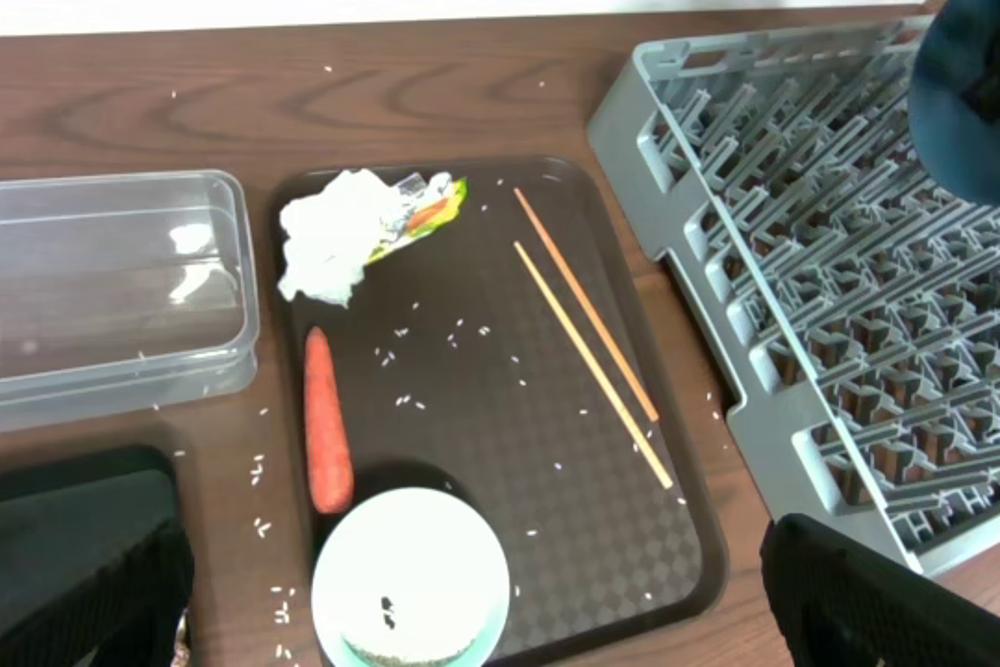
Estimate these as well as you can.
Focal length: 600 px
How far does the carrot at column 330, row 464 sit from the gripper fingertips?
That's about 32.6 centimeters.
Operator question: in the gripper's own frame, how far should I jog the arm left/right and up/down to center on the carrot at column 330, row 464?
To line the gripper up with the carrot at column 330, row 464 in its own frame, it should move 10.0 centimeters to the left and 18.2 centimeters down.
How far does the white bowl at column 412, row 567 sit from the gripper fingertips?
That's about 33.0 centimeters.
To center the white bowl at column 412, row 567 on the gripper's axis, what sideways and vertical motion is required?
You'd move 4.5 centimeters to the left and 24.3 centimeters down.
